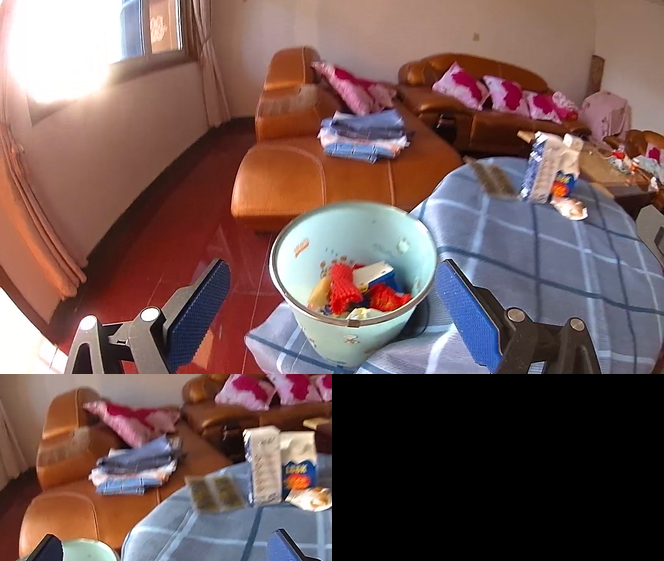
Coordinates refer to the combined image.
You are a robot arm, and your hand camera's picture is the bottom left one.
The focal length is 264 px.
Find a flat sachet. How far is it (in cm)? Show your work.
Position in the image: (215, 493)
Endpoints: (191, 495), (239, 493)
Size in the image = sqrt((239 - 191)^2 + (495 - 493)^2) = 48 px
True size: about 9.4 cm
Depth = focal length * true size / size in the image = 264 * 9.4 / 48 = 51.7 cm
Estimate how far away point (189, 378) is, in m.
2.751
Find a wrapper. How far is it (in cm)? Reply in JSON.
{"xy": [313, 499], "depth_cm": 38.9}
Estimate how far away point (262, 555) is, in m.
0.324
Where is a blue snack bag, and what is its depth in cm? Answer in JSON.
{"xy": [298, 467], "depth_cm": 42.7}
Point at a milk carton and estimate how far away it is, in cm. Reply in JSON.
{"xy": [262, 467], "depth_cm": 41.7}
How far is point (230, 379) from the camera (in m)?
2.372
